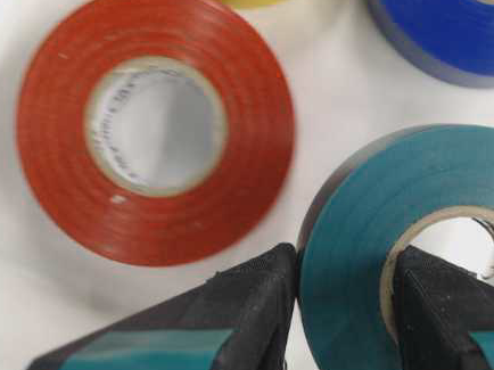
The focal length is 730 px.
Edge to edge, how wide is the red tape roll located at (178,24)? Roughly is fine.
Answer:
Best guess: 3 inches.
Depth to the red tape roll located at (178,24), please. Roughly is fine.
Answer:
7 inches or so.
